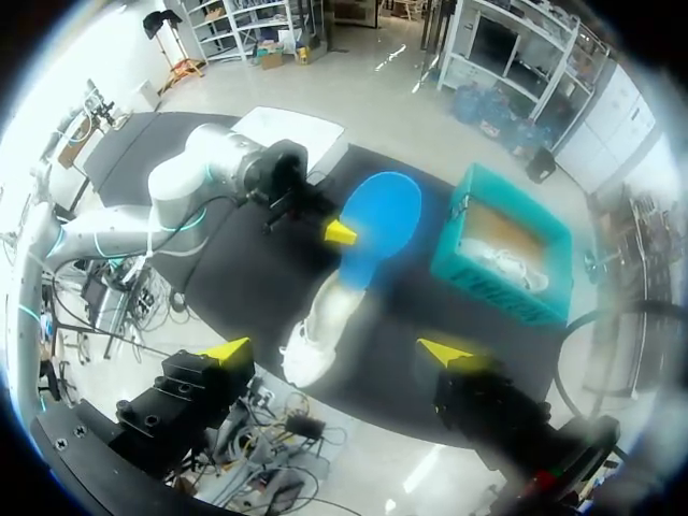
Relative to the camera, the spot at (x=462, y=130) is deeper than the spot at (x=261, y=372) by 0.66 m.
The 3D distance between the spot at (x=366, y=74) and the shoebox located at (x=500, y=253) comes to 2.81 m.
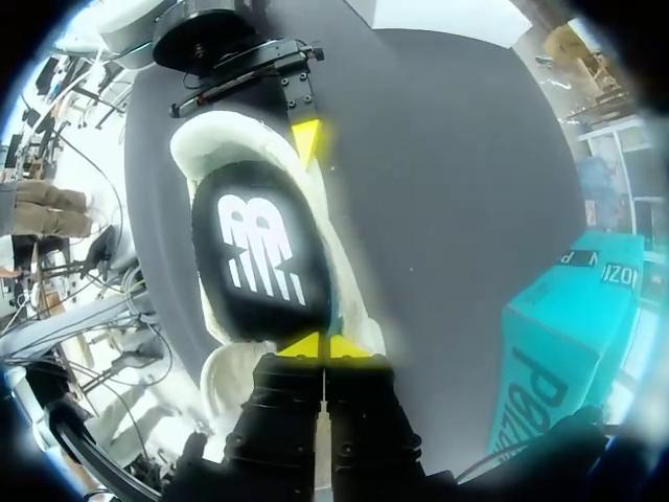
Relative to the camera, the spot at (x=506, y=274) is deeper than the spot at (x=304, y=111) by 0.06 m.
The 3D distance between the spot at (x=247, y=71) and the spot at (x=479, y=286) comes to 0.31 m.
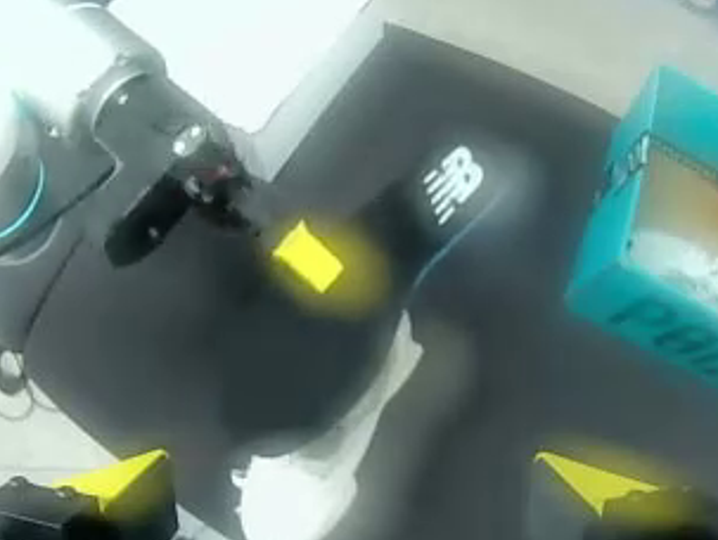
The 3D distance between the shoe located at (x=323, y=460) and the spot at (x=427, y=536) comes to 0.17 m.
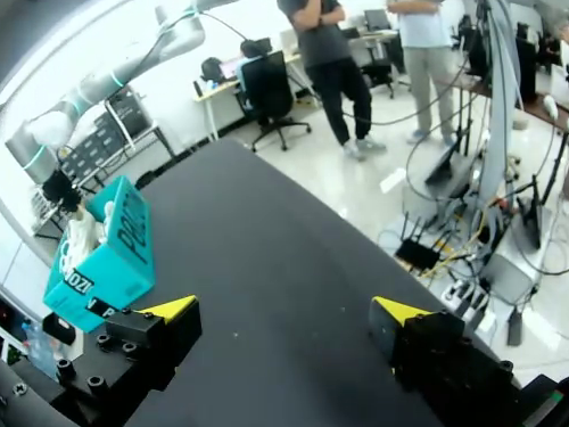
The 3D distance between the spot at (x=354, y=141) and the shoebox located at (x=108, y=253) comes to 1.92 m.
